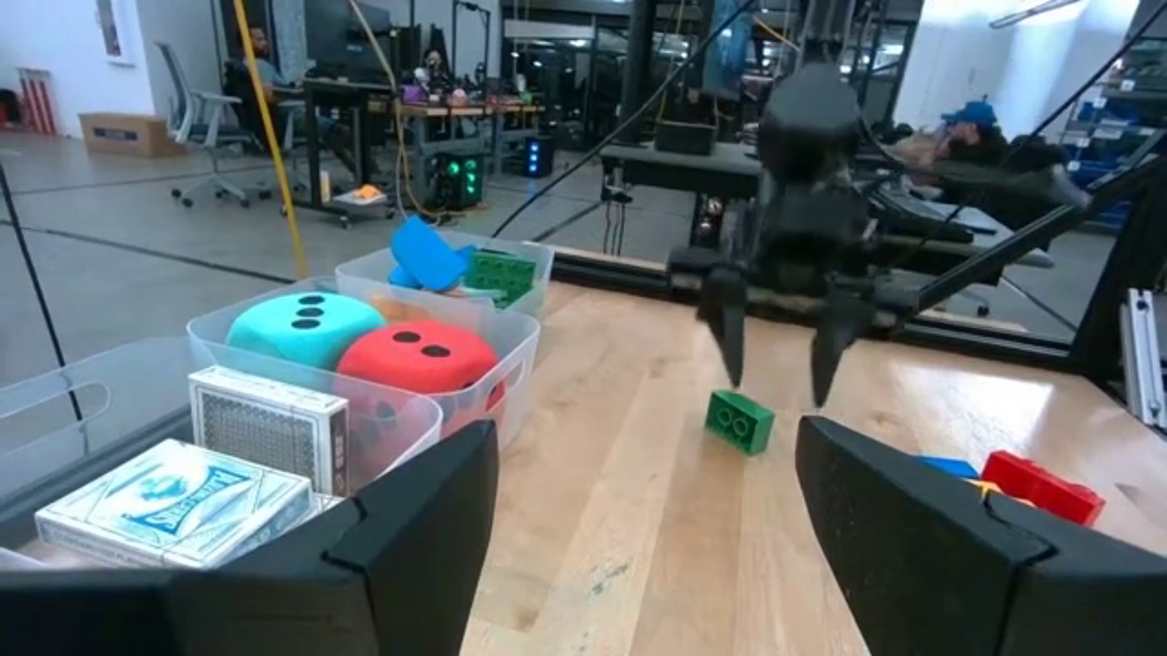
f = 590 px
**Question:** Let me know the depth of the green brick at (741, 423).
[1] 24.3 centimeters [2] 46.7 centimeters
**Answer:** [2]

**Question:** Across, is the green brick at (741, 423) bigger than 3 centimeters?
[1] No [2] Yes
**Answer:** [2]

